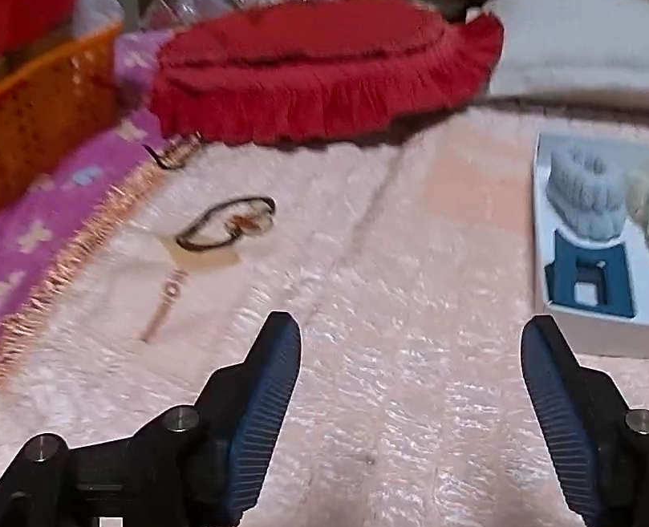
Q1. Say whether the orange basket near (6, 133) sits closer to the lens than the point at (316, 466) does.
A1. nope

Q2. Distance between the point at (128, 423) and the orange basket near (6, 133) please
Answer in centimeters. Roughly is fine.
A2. 33

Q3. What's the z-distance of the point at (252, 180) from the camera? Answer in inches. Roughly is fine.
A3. 16

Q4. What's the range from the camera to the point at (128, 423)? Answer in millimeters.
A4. 236

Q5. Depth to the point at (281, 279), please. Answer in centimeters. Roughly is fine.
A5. 31

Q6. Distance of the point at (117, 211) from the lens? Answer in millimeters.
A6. 391

